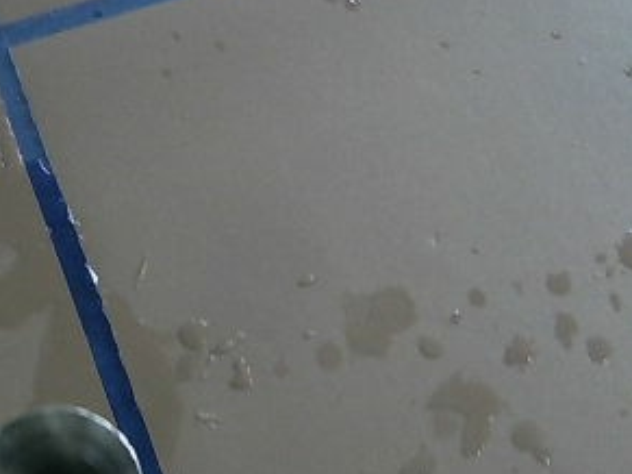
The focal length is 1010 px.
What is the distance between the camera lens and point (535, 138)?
438 millimetres

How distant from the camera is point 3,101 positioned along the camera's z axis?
15.83 inches

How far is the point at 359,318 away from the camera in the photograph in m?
0.404

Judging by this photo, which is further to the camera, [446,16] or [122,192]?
[446,16]

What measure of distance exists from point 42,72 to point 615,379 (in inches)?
10.33

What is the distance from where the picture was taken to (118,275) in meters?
0.391

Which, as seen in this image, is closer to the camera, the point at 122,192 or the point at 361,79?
the point at 122,192

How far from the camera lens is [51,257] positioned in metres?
0.388

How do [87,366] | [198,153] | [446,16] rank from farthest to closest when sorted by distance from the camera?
[446,16] → [198,153] → [87,366]

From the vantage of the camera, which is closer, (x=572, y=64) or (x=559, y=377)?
(x=559, y=377)

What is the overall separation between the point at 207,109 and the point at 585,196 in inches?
6.36

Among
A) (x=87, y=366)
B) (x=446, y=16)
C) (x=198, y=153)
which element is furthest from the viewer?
(x=446, y=16)

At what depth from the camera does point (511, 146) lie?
1.428ft

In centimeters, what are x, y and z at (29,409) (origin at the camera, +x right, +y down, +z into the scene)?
(-10.8, 6.5, 37.1)

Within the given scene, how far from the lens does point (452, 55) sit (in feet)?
1.450

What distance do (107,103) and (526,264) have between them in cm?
18.3

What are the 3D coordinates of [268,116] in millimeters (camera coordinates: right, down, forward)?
(-20, -49, 420)

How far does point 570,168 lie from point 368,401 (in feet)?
0.436

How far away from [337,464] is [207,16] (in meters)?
0.191

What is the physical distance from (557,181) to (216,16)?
0.518 feet

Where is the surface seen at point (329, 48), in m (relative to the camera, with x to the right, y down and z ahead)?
(0.005, -0.078, 0.433)

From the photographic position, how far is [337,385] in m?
0.395

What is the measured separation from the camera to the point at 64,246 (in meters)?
0.391
